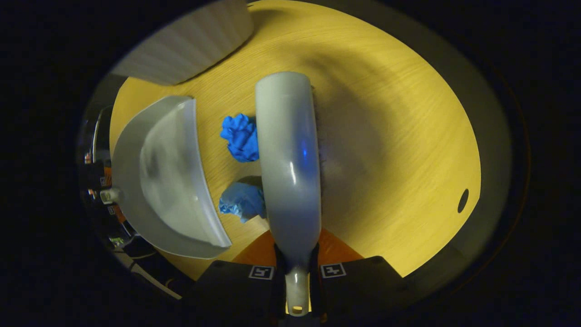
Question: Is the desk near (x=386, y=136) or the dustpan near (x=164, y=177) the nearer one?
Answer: The desk.

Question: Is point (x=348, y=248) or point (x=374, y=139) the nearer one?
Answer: Point (x=348, y=248).

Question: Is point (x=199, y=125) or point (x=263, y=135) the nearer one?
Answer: Point (x=263, y=135).

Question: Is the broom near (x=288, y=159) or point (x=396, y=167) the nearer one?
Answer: The broom near (x=288, y=159).

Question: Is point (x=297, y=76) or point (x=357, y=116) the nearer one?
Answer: Point (x=297, y=76).

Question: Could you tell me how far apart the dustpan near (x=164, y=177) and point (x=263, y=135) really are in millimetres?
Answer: Roughly 154 mm.

